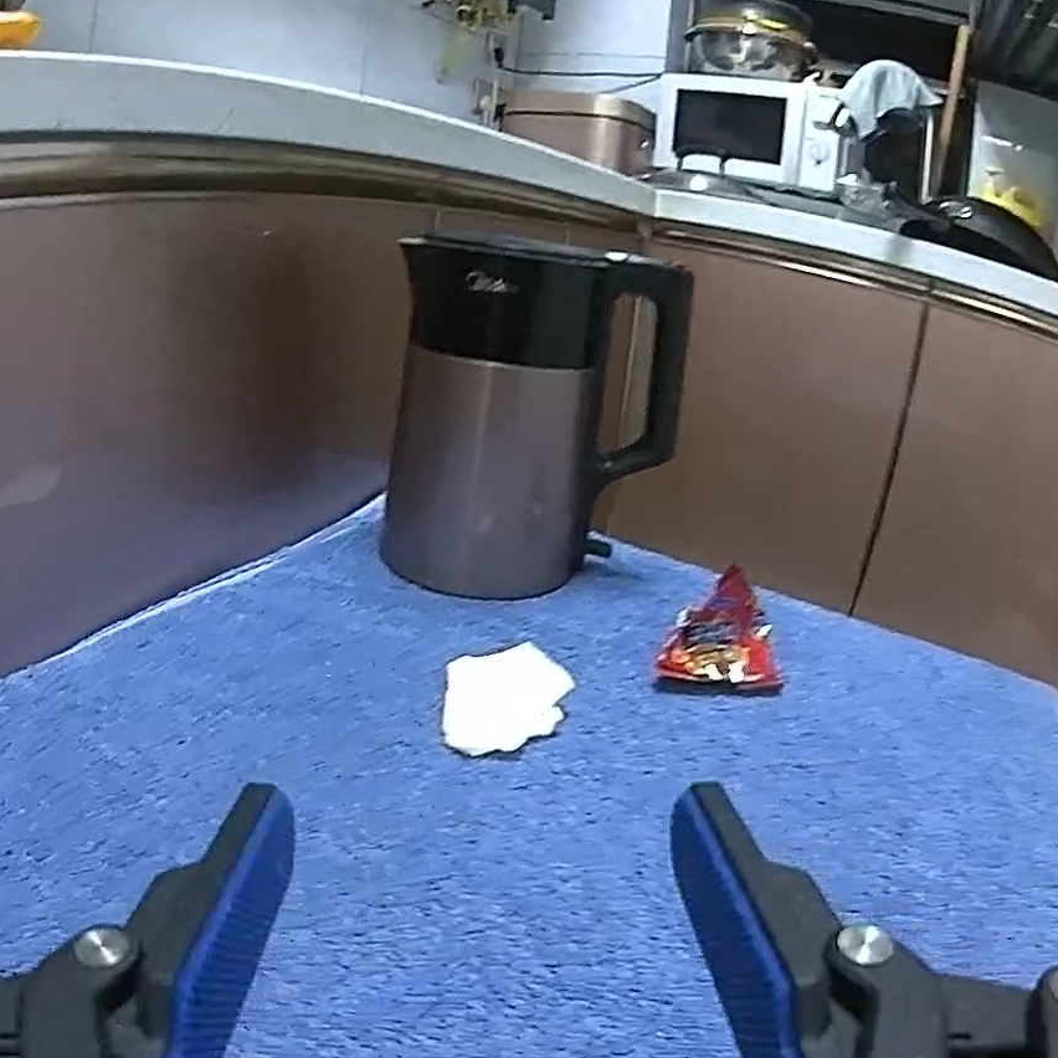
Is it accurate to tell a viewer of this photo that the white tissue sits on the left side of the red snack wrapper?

yes

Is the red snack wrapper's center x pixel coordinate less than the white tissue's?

no

